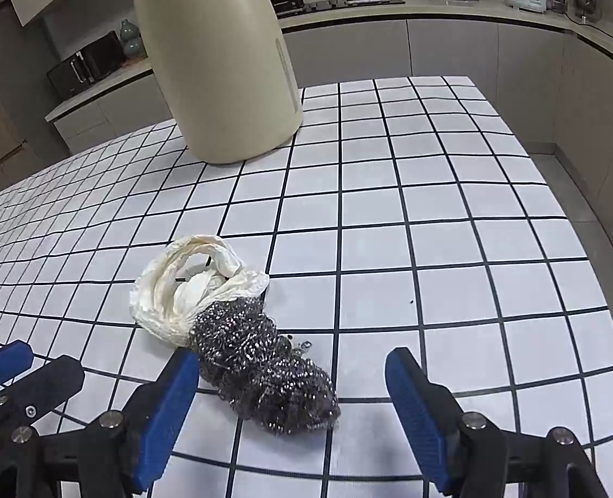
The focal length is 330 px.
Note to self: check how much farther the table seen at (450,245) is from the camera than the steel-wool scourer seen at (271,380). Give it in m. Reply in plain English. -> by 0.074 metres
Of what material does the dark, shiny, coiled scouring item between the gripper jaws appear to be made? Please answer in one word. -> Metal
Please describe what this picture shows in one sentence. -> The picture shows an open gripper with blue pads above a white table surface with a black grid pattern, on which lie shiny metallic scouring material, a crumpled white item and a tall cream-coloured container, with kitchen cabinets in the background.
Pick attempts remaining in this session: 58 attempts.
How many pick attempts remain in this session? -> There are 58 attempts remaining in this session.
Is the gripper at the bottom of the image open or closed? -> The gripper is open.
